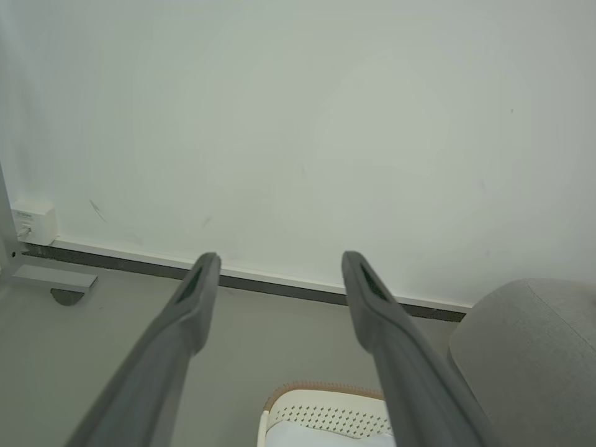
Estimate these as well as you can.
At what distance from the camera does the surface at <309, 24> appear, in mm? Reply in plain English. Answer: Measured from the camera, the surface at <309, 24> is 573 millimetres away.
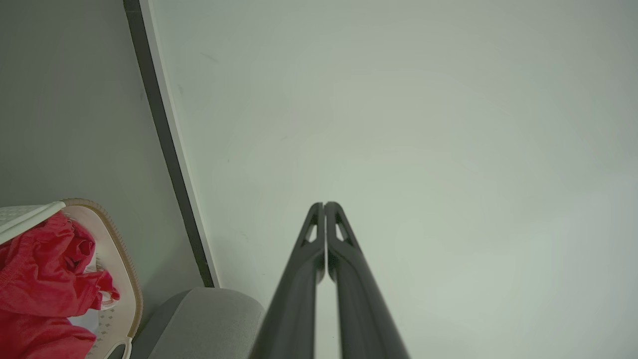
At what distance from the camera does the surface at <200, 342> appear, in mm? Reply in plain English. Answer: Measured from the camera, the surface at <200, 342> is 579 millimetres away.
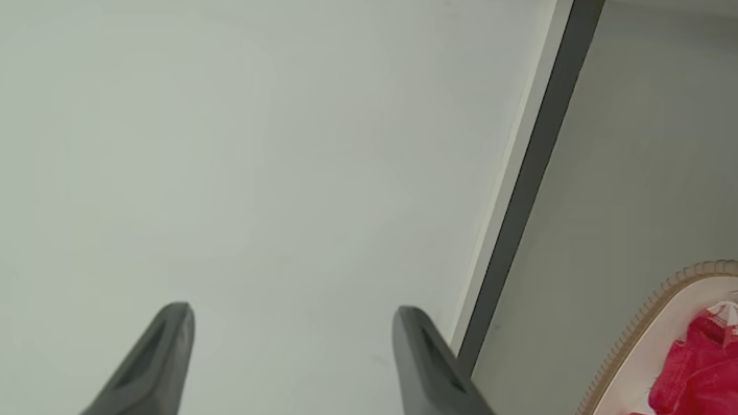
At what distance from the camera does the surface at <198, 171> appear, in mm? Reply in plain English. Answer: Measured from the camera, the surface at <198, 171> is 676 millimetres away.
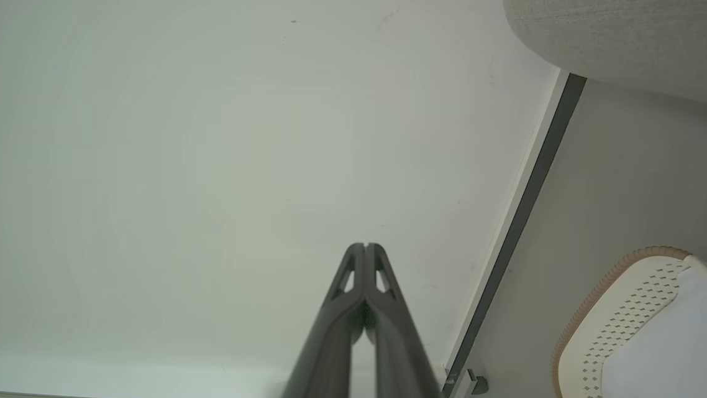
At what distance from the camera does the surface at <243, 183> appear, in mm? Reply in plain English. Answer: Measured from the camera, the surface at <243, 183> is 709 millimetres away.
